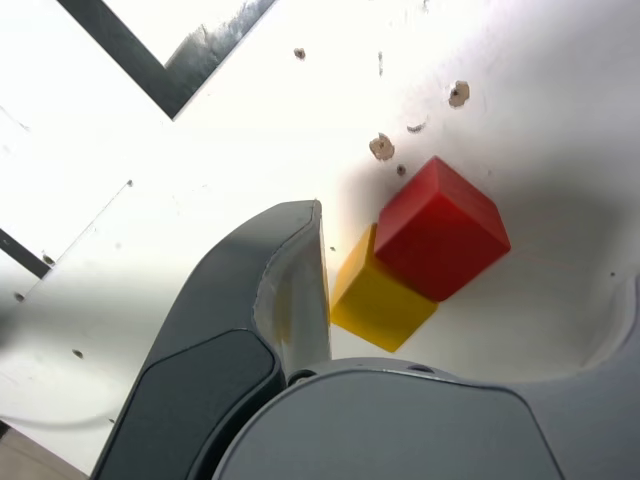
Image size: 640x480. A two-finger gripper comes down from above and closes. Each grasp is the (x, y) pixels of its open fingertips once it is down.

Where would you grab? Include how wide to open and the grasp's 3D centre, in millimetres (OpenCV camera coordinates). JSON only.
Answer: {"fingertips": [[337, 219], [449, 301]], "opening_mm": 76, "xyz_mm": [41, 11, 205]}

